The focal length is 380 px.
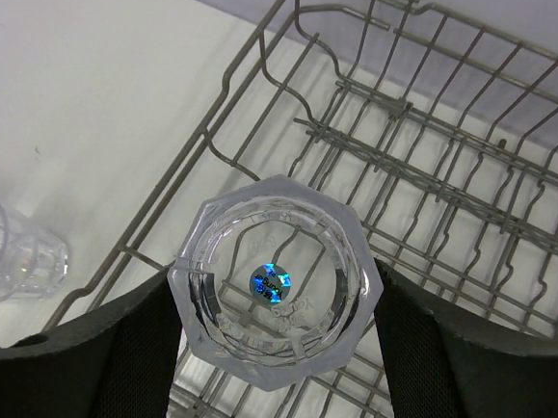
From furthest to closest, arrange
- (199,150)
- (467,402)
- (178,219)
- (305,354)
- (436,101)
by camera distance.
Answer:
(436,101) → (178,219) → (199,150) → (305,354) → (467,402)

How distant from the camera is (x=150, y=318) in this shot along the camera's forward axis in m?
0.106

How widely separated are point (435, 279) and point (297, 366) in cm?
23.2

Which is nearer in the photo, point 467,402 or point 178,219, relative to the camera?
point 467,402

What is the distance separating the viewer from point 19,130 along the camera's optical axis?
0.368 meters

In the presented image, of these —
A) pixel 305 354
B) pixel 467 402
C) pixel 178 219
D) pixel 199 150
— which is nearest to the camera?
pixel 467 402

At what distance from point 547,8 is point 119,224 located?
37.1 centimetres

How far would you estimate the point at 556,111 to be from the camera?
30.5 centimetres

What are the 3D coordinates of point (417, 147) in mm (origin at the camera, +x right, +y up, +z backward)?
(130, 57, -351)

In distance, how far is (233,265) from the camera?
0.125m

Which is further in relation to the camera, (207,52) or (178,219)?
(207,52)

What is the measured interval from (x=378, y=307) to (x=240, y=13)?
1.228 feet

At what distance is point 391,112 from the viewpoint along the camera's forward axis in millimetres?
357

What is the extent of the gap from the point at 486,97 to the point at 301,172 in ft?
0.585

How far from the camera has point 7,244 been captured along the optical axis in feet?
0.798

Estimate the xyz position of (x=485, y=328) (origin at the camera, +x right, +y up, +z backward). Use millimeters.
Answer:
(46, -26, -81)

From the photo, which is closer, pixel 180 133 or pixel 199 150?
pixel 199 150

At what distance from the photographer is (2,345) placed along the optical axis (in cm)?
30.7

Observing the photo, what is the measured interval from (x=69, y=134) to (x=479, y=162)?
1.269 feet

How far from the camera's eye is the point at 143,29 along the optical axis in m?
0.402

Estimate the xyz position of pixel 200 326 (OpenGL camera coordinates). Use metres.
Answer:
(-0.025, -0.037, -0.118)

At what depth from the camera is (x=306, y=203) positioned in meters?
0.124

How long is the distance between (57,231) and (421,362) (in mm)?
338
